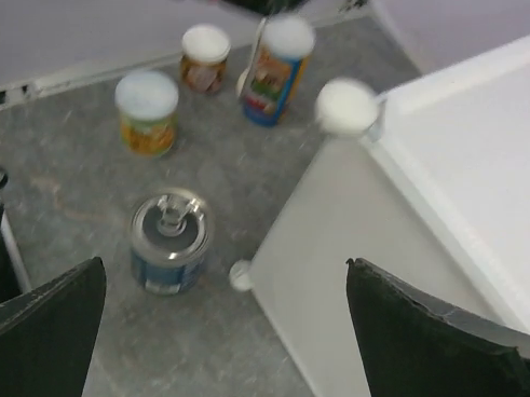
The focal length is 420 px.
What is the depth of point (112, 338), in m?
0.464
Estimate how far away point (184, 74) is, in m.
0.620
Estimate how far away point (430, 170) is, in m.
0.236
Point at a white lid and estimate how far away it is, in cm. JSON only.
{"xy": [147, 96], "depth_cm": 50.8}
